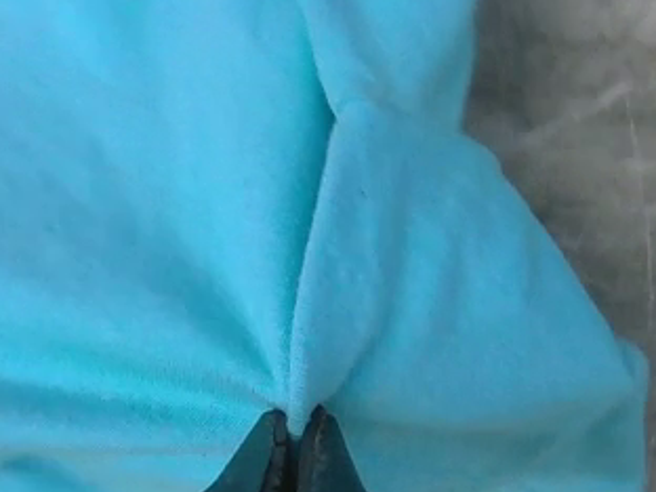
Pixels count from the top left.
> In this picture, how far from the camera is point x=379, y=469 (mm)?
About 169 mm
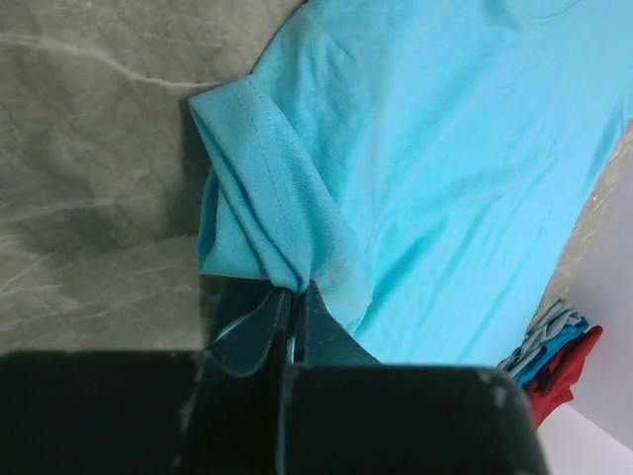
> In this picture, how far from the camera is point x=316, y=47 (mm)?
About 139 mm
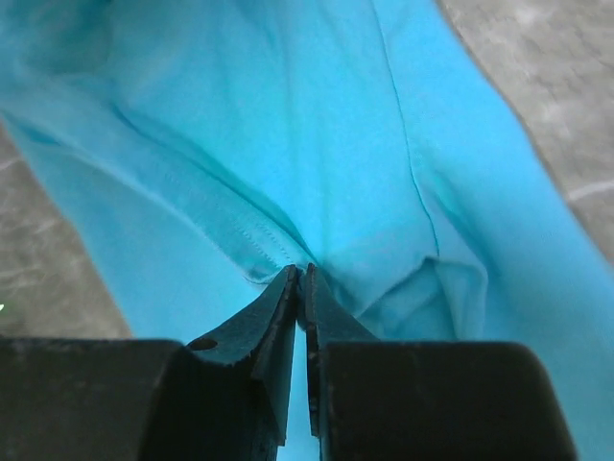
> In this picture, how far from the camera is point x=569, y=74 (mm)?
About 135 mm
